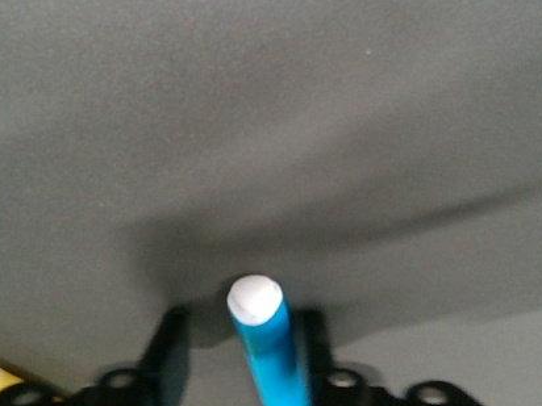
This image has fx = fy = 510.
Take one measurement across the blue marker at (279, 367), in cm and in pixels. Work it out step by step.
True span ≈ 1.3 cm
Edges: (254, 376), (296, 362)
Span in the image = sqrt((296 - 254)^2 + (376 - 362)^2) = 44 px
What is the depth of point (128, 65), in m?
0.102
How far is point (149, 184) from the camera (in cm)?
12.0
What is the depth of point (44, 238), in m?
0.131
